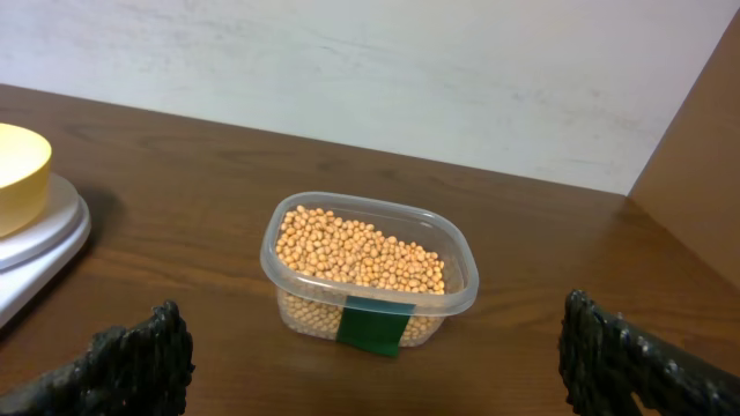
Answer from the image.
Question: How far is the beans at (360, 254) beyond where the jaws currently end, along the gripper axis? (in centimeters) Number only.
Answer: 18.3

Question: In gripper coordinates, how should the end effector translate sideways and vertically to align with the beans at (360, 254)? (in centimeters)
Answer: left: 0.6, then down: 8.7

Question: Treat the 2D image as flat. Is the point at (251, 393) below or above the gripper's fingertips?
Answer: Below.

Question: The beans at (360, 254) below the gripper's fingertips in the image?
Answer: No.

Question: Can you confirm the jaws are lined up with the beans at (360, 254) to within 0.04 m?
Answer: No.

